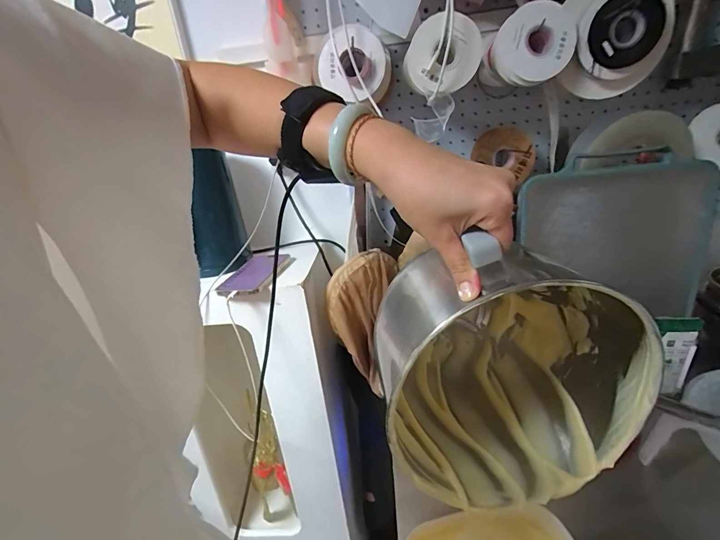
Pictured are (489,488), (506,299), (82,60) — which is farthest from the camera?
(506,299)

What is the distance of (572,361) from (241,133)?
0.401 meters

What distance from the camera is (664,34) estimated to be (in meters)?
0.470

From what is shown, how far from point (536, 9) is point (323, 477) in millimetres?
877

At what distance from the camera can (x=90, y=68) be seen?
0.720 ft

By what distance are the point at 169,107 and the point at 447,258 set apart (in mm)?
230

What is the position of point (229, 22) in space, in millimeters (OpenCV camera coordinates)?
(-290, -551, 804)

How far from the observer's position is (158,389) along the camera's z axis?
22.8 cm

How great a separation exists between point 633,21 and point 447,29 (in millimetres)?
242

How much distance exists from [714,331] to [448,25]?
30.37 inches

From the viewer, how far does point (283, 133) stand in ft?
0.937

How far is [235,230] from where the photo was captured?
73.0cm

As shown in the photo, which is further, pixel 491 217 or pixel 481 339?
pixel 481 339

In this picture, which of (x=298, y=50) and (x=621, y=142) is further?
(x=298, y=50)

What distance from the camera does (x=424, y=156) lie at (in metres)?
0.245

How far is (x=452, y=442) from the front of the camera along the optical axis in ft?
1.273

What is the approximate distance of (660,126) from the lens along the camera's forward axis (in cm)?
57.1

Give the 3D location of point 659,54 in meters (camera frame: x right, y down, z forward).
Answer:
(0.410, -0.295, 0.493)

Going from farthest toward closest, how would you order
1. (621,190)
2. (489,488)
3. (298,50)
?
(298,50)
(621,190)
(489,488)

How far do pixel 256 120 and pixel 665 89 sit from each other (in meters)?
0.813

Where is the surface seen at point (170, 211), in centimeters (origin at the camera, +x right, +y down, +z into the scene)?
(-13.7, -4.2, 26.2)

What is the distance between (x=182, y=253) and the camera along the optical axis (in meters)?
0.264

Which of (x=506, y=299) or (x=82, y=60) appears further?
(x=506, y=299)
